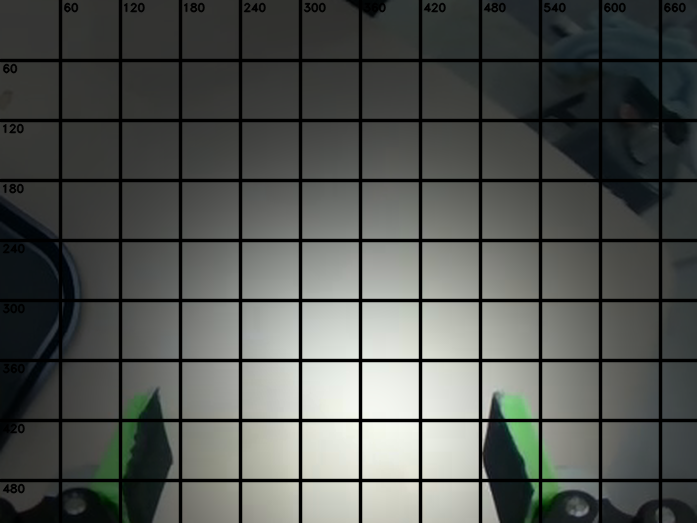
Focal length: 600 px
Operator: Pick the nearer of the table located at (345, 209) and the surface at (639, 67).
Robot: the table located at (345, 209)
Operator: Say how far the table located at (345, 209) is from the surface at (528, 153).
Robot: approximately 18.4 cm
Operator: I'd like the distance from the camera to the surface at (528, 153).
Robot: approximately 50.8 cm
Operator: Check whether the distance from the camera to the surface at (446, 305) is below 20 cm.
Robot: no
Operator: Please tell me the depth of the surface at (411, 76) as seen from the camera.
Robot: approximately 48.8 cm
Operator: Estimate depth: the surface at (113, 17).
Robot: approximately 42.2 cm
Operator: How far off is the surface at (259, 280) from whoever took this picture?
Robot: approximately 41.7 cm
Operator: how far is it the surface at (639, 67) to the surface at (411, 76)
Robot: approximately 127.2 cm
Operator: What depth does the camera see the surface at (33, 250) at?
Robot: approximately 37.1 cm
